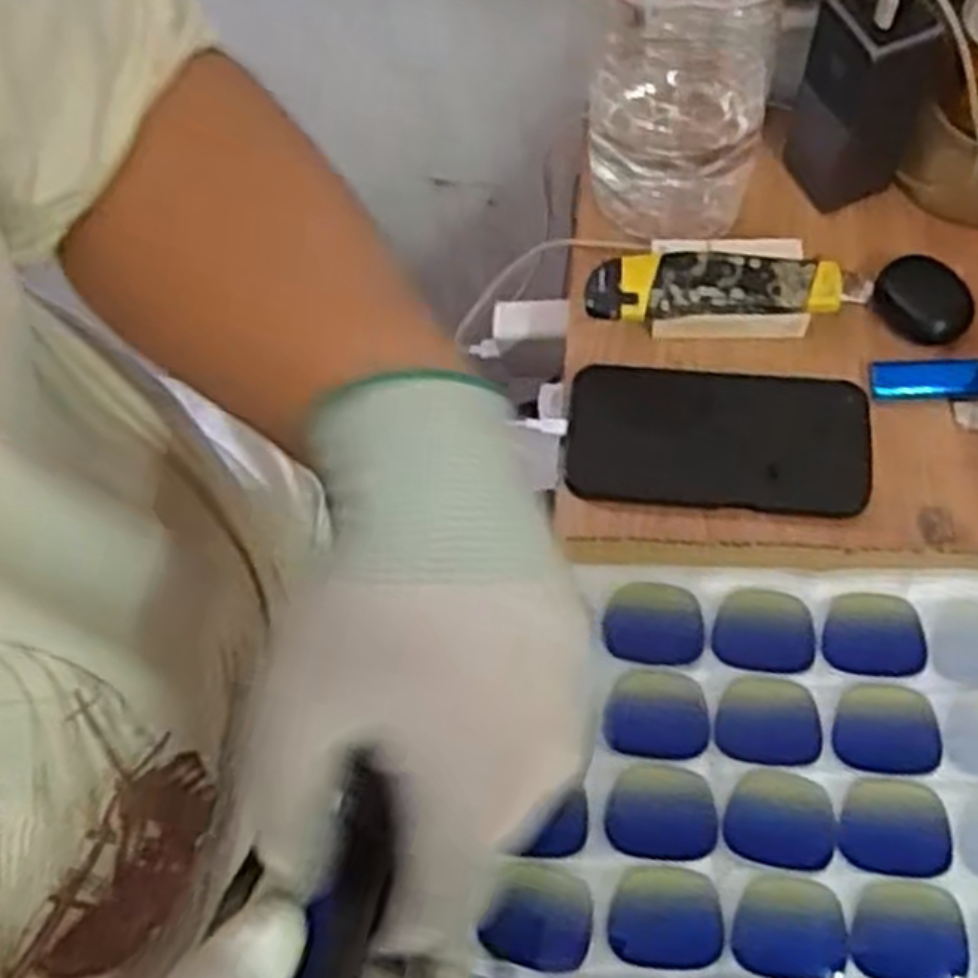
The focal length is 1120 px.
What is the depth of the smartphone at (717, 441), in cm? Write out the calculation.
Opposite edges: (566, 431), (872, 450)
Actual size across the line of sight: about 17.2 cm
Size in the image = sqrt((872 - 566)^2 + (450 - 431)^2) = 307 px
Distance = focal length * actual size / size in the image = 1120 * 17.2 / 307 = 62.7 cm
